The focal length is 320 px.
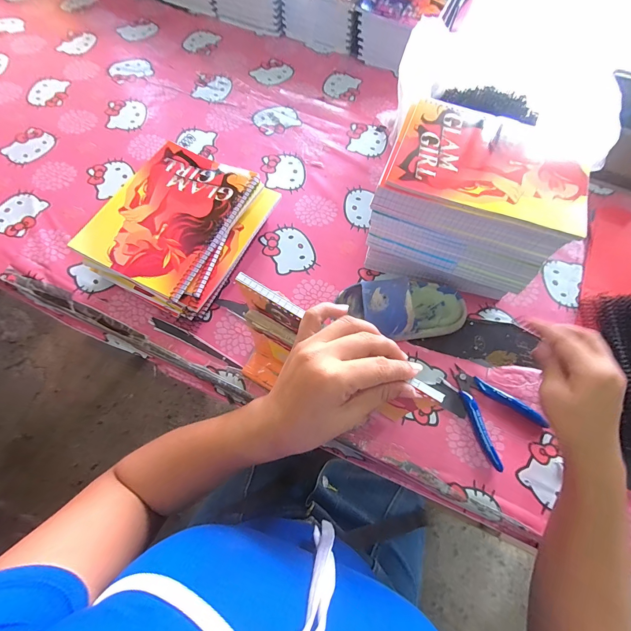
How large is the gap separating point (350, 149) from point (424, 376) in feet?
1.367

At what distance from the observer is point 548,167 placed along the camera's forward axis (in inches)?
13.71

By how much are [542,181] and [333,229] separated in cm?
26.7

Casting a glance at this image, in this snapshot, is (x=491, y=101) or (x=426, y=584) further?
(x=426, y=584)

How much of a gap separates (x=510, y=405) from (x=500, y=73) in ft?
1.716

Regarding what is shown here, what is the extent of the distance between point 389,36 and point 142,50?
0.505 meters

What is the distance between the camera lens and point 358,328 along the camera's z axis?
24.9 centimetres

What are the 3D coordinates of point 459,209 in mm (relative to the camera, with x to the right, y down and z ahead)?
(150, -108, 335)

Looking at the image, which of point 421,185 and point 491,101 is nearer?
point 421,185

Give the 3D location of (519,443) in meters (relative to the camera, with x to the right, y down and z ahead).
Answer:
(0.242, 0.153, 0.373)

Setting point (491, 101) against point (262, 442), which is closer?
point (262, 442)

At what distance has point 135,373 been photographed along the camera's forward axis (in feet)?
4.072

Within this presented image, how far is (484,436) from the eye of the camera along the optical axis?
363 mm

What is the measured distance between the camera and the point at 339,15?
25.72 inches

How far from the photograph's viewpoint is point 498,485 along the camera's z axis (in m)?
0.353

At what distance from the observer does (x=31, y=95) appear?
0.614m

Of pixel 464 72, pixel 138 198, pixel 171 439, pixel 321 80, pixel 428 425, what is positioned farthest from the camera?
pixel 321 80

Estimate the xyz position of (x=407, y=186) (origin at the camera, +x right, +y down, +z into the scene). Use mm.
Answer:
(97, -134, 339)

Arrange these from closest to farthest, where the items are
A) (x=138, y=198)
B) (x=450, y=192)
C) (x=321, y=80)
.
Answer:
(x=450, y=192) < (x=138, y=198) < (x=321, y=80)

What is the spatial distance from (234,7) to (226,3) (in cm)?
1.8

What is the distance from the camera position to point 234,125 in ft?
1.969

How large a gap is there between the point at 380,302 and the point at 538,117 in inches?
16.81

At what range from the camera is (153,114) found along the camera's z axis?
23.86 inches
